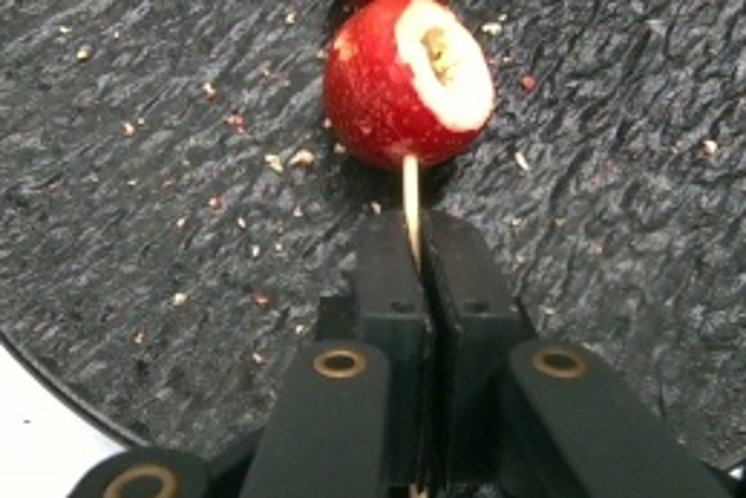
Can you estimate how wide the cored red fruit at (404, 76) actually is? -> 2.5 centimeters
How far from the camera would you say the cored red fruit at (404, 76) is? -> 8.7 centimeters
